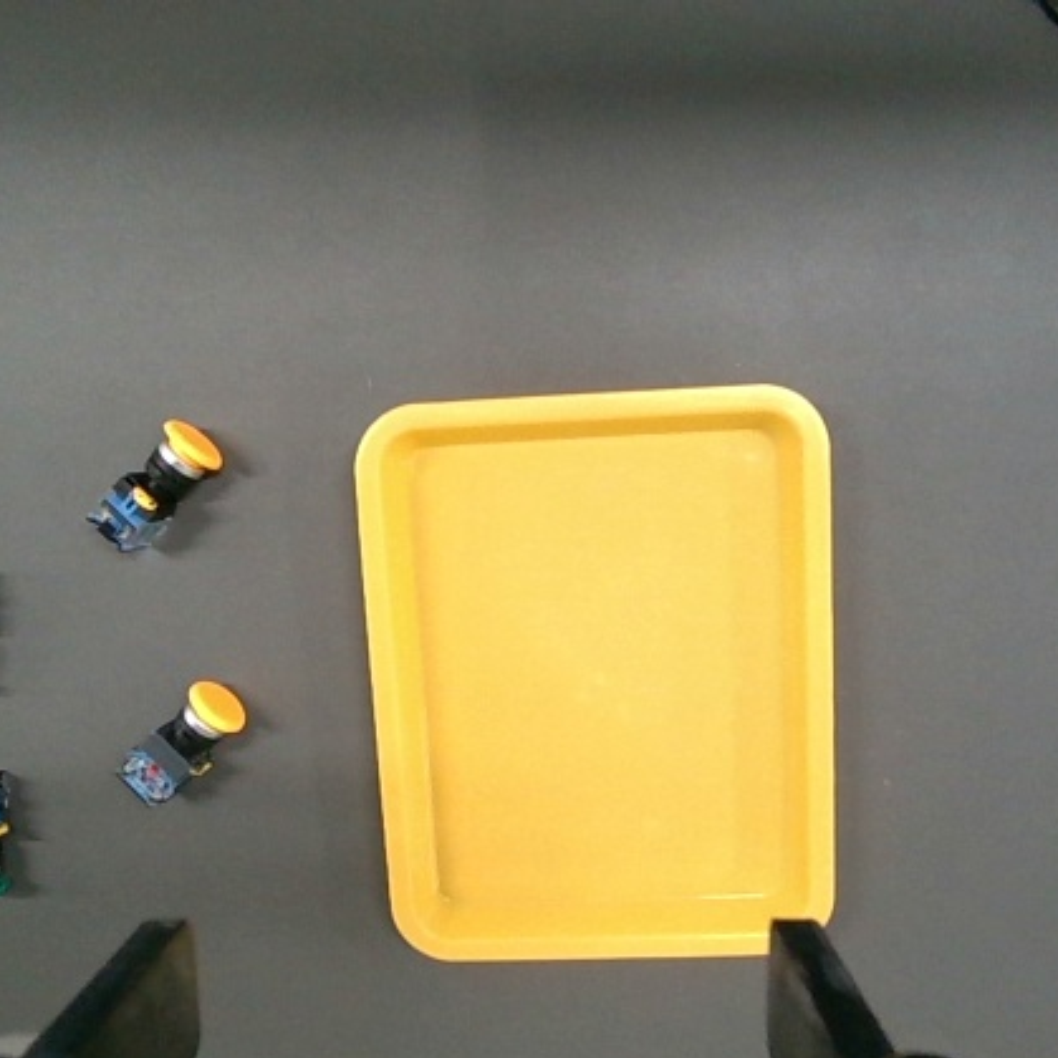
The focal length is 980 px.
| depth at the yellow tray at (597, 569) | 587 millimeters. |
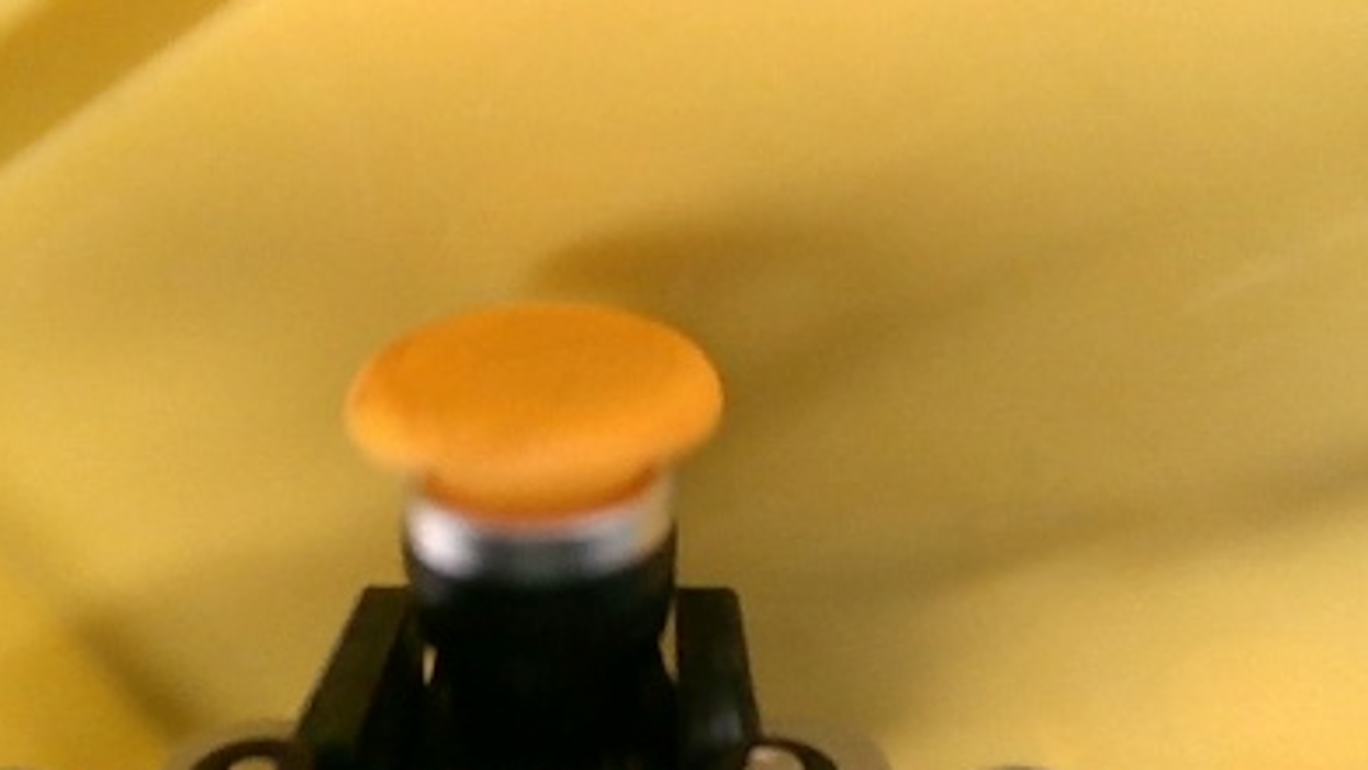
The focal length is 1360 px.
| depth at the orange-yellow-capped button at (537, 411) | 135 millimeters. |
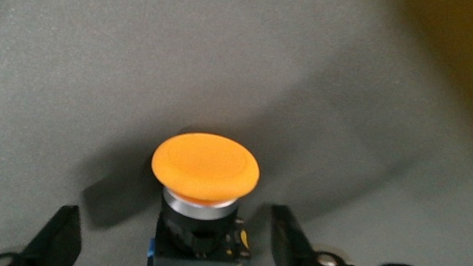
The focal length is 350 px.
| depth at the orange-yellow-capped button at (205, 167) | 122 millimeters. |
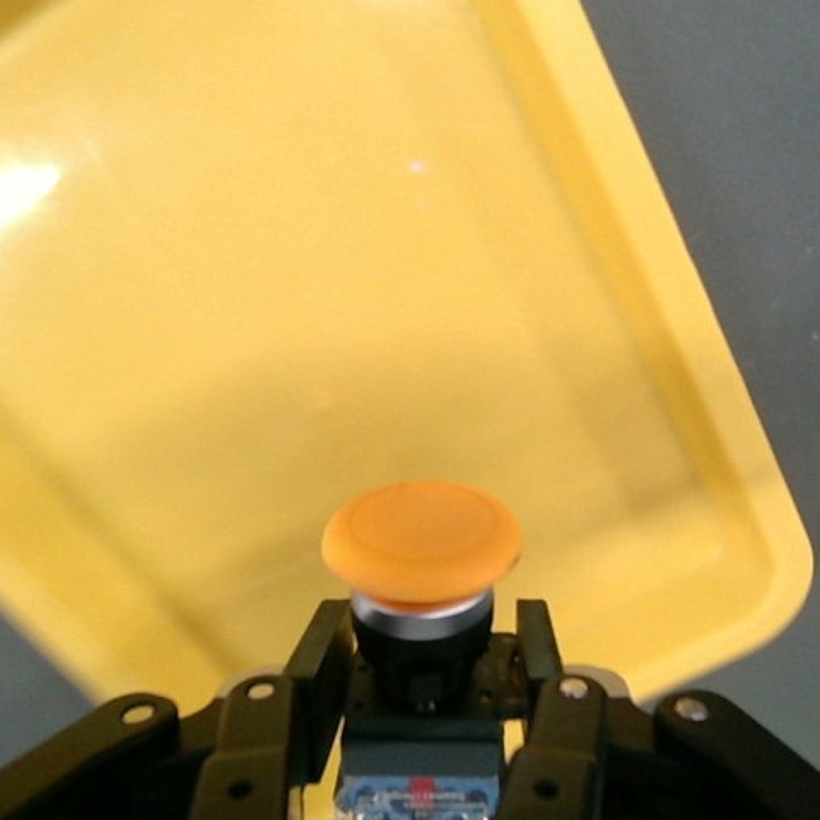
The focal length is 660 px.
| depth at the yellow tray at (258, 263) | 223 millimeters. |
